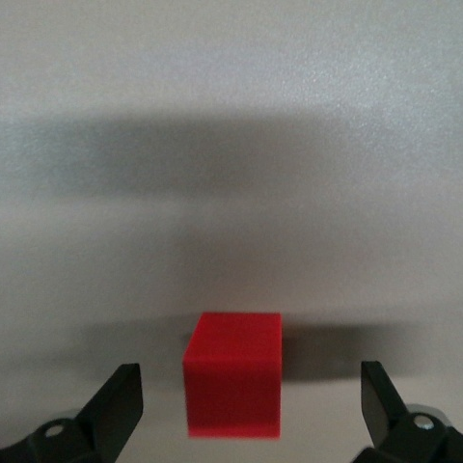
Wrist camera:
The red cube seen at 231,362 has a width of 3.5cm.
